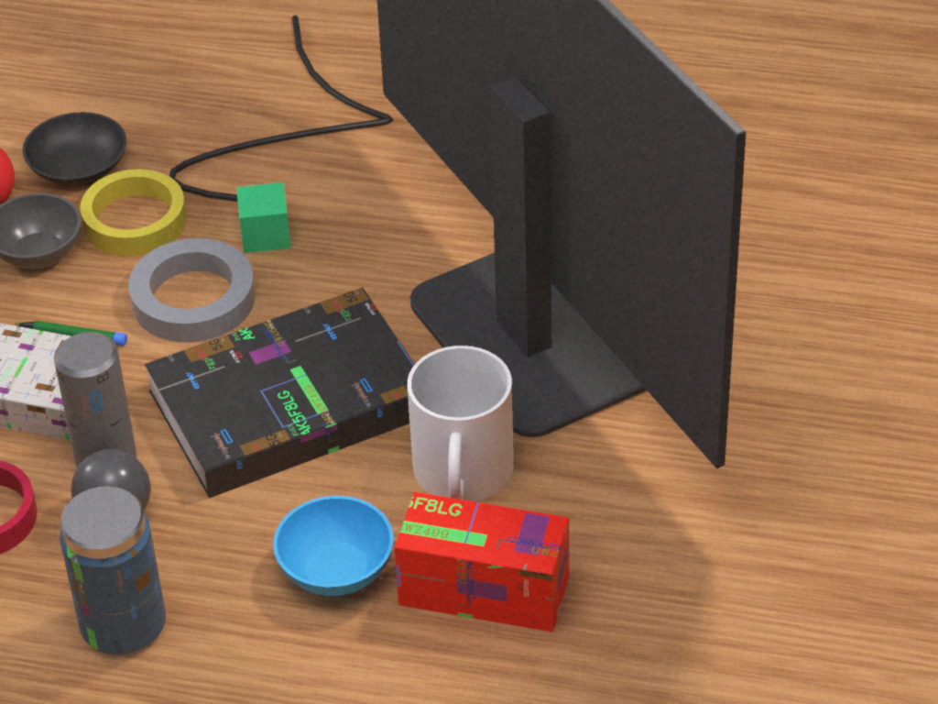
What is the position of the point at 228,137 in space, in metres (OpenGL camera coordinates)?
(-0.238, 0.211, -2.437)

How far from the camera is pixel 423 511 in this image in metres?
1.98

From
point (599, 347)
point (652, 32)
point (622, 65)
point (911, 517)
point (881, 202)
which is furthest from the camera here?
point (652, 32)

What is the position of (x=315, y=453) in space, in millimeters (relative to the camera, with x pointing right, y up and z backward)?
(-132, -87, -2122)

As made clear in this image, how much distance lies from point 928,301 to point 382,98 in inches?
23.34

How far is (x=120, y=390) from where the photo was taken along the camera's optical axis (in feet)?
6.75

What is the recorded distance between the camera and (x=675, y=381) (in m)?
2.00

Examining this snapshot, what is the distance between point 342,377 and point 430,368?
0.10m

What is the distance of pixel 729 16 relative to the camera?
2.55 m

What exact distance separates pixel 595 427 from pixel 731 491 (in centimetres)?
13.6

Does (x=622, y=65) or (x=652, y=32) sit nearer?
(x=622, y=65)

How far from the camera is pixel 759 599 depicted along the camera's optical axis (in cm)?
200.1

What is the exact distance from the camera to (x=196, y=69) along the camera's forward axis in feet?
8.26

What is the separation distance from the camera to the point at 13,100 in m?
2.49

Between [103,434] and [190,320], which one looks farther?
[190,320]

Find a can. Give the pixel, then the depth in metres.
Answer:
[93,395], 2.038 metres

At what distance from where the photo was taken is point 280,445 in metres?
2.10

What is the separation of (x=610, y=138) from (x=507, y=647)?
413 millimetres
